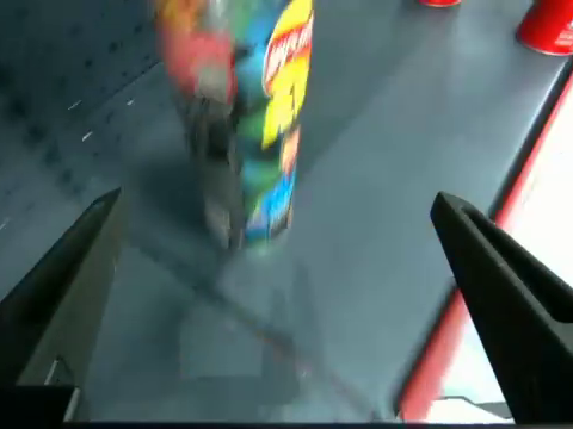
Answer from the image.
In the depth comparison of the surface at <437, 361> and the surface at <542, 285>, the closer one is the surface at <542, 285>.
By my estimate, the surface at <217, 148> is 7.9 inches from the camera.
The surface at <178, 396> and the surface at <402, 287> differ in depth, and the closer of them is the surface at <178, 396>.
